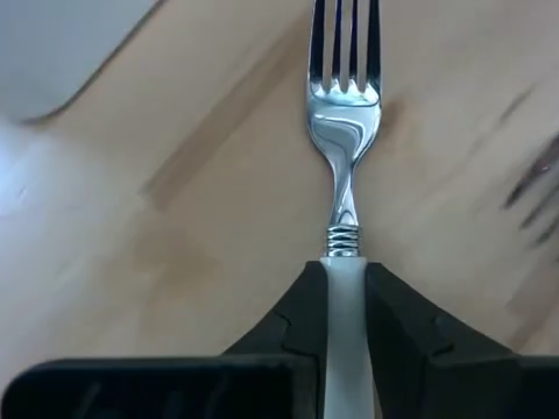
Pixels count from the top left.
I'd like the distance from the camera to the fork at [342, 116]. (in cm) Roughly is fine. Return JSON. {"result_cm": 11}
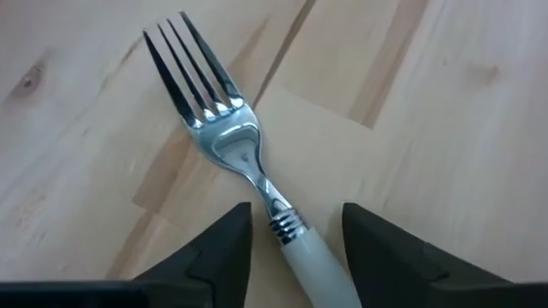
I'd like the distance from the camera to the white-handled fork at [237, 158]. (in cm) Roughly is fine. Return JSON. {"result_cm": 11}
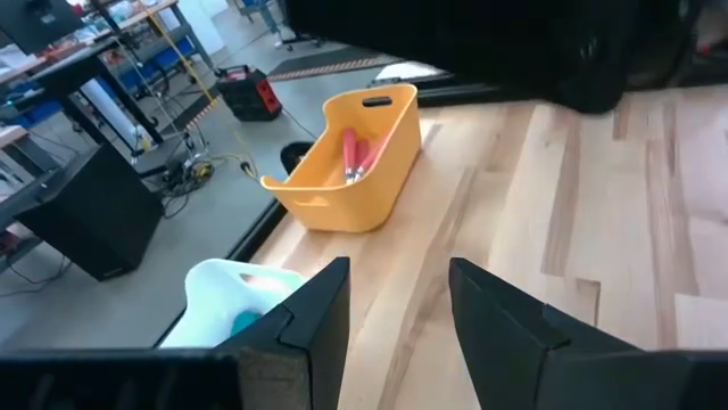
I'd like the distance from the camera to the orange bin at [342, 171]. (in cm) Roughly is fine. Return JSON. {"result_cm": 51}
